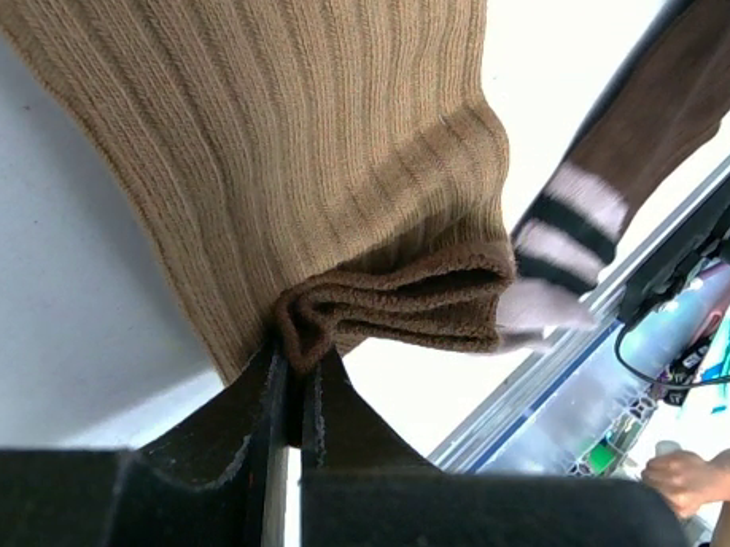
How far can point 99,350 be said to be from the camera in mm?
113

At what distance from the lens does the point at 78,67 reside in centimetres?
7.5

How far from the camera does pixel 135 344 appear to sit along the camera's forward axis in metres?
0.119

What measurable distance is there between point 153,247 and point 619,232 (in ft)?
0.611

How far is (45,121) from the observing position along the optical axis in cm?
8.0

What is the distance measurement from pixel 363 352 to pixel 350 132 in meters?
0.090

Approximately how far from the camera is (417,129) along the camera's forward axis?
12.9cm

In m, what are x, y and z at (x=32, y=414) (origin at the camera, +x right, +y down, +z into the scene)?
(-0.061, 0.026, 0.111)

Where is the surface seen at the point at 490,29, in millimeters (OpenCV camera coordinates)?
(27, -53, 136)

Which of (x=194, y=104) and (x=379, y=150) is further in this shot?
(x=379, y=150)

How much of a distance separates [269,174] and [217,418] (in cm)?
4.2

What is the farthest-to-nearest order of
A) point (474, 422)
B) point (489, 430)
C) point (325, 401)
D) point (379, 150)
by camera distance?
point (489, 430) → point (474, 422) → point (379, 150) → point (325, 401)

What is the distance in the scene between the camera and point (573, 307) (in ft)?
0.786

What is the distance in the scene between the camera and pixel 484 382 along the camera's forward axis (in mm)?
301

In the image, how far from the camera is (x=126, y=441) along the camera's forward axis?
13.6 cm

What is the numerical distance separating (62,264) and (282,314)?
4.5 centimetres

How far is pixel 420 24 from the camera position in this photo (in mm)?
112

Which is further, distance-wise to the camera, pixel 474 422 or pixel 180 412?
pixel 474 422

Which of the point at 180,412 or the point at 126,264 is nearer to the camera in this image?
the point at 126,264

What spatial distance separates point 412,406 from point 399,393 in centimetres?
2.2

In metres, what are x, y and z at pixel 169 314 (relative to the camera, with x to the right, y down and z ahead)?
(-0.039, 0.008, 0.121)

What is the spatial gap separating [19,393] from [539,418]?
37.7 centimetres

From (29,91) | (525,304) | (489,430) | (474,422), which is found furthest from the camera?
(489,430)
